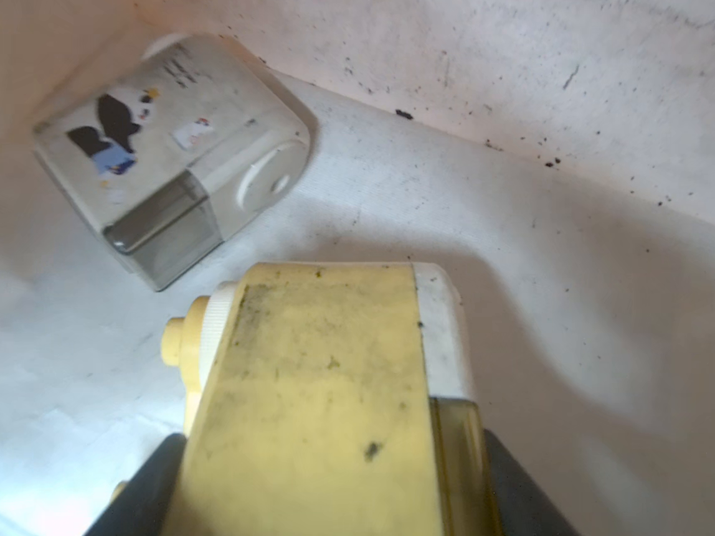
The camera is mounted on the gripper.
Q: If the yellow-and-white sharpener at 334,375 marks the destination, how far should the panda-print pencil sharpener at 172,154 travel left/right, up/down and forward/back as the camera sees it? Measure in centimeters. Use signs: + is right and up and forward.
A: 5.4, -5.0, -5.7
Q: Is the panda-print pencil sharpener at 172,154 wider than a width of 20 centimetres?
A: No.
